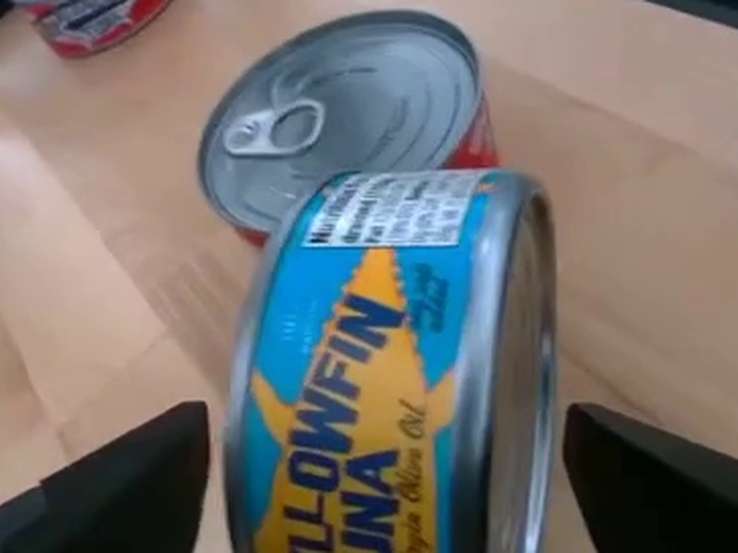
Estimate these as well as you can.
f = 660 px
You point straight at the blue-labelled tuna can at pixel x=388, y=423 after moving 0.3 centimetres to the left and 1.7 centimetres up.
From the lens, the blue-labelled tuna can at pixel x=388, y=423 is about 8.0 centimetres away.
